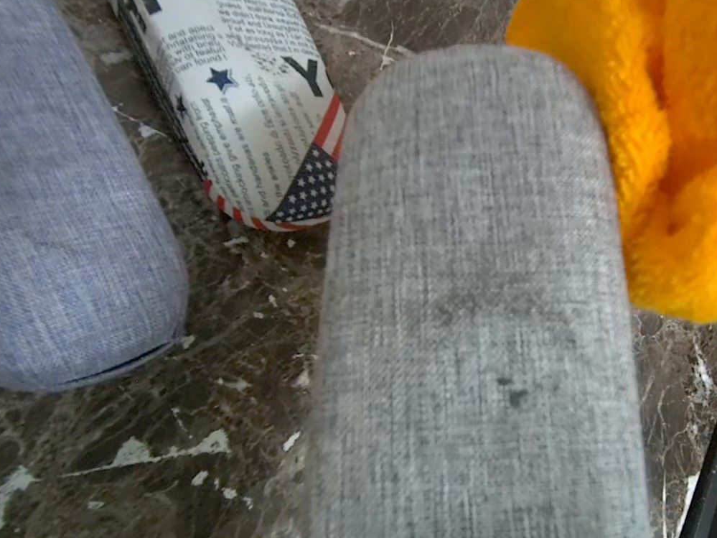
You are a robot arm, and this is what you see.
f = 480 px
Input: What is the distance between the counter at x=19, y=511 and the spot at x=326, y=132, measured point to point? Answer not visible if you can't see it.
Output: Around 0.145 m, point to point.
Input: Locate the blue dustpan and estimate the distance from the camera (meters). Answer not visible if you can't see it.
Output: not visible
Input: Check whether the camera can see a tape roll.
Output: No
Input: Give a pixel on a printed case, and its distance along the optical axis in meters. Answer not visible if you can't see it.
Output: x=219, y=48, 0.188 m
